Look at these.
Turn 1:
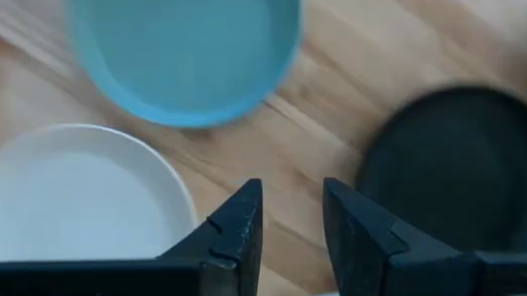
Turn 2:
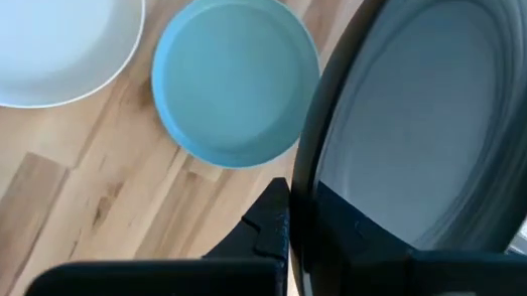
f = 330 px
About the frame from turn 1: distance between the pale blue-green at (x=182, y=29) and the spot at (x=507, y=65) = 0.298 meters
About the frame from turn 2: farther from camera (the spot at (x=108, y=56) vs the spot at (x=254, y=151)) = the spot at (x=254, y=151)
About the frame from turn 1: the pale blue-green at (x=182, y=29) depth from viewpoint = 0.274 meters
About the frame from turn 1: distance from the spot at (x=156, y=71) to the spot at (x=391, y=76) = 0.207 meters
